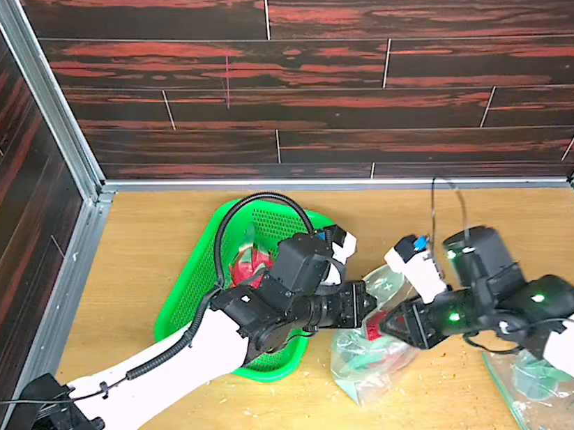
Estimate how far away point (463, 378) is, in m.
0.931
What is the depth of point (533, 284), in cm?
57.4
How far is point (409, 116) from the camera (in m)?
1.100
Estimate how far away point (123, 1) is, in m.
0.903
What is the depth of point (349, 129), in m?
1.130
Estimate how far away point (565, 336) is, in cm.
51.1
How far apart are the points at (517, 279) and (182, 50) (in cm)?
74.2
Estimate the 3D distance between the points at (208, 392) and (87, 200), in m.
0.624
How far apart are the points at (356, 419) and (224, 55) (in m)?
0.716
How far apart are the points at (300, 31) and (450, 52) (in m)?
0.291
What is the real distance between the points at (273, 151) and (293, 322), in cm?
65.6
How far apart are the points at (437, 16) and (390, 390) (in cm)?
67.7
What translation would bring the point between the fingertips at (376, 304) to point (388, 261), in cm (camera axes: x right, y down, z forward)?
0.7, -7.0, -7.4
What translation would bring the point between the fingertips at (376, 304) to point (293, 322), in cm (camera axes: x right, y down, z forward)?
-12.2, -0.2, -17.1
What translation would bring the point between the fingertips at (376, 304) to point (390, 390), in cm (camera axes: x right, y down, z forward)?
3.9, 16.9, 12.2
